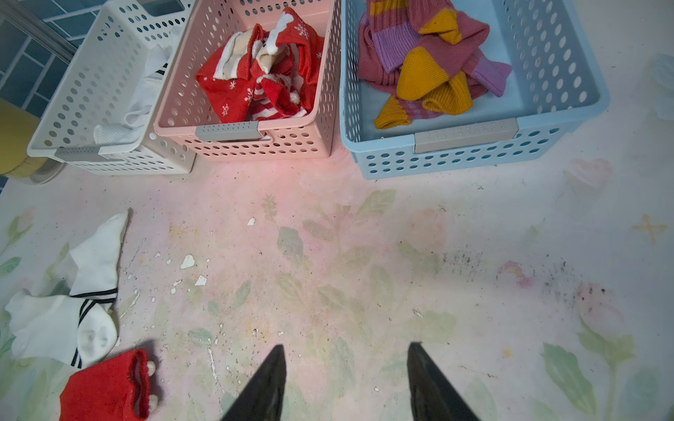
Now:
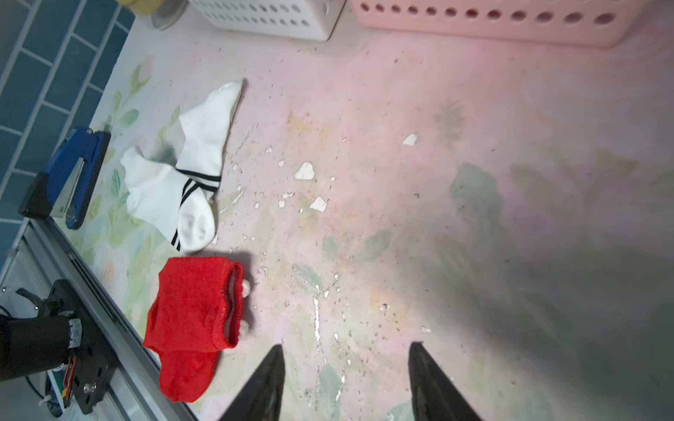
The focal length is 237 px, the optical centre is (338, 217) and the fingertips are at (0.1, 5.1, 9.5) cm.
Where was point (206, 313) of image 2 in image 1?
[114, 404]
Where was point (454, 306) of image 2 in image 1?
[292, 310]
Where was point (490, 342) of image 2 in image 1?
[313, 322]
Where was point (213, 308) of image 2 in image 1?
[121, 398]
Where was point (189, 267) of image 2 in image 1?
[93, 374]
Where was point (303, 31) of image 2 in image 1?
[171, 171]
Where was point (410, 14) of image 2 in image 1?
[233, 155]
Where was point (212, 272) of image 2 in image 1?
[118, 368]
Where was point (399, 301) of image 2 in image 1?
[263, 323]
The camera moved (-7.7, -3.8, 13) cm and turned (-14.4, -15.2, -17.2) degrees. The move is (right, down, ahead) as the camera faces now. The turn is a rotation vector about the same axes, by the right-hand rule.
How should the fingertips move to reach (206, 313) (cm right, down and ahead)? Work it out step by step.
Match in image 1: (114, 404)
Lens distortion: small, but non-square pixels can throw off triangulation
Depth by eye ≈ 22.3 cm
Right of the camera ≈ -12.6 cm
Down from the camera ≈ 8.4 cm
From the fingertips = (right, down, depth) - fingertips = (-12.6, 8.4, 22.3) - (0.1, 5.1, 9.5) = (-12.7, 3.3, 12.8) cm
Between the fingers? no
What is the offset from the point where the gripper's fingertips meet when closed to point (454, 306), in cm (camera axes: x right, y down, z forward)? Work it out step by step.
Match in image 1: (292, 310)
Lens distortion: small
Corrected for the turn = (292, 310) rotated by (14.4, 15.2, 17.2) degrees = (341, 238)
Parallax in x = 341 - 454 = -113 px
Pixels from centre = 341 - 338 = 3 px
Depth = (focal length * move right - pixels from centre * move ahead) / parallax = (237 * (-7.7) - 3 * 13) / (-113) = (-1824.9 - 39) / (-113) = -1863.9 / (-113) = 16.5 cm
Right of the camera ≈ 8.1 cm
Down from the camera ≈ 5.8 cm
From the fingertips = (right, down, depth) - fingertips = (8.1, 5.8, 16.5) - (0.1, 5.1, 9.5) = (8.0, 0.7, 7.0) cm
Between the fingers? no
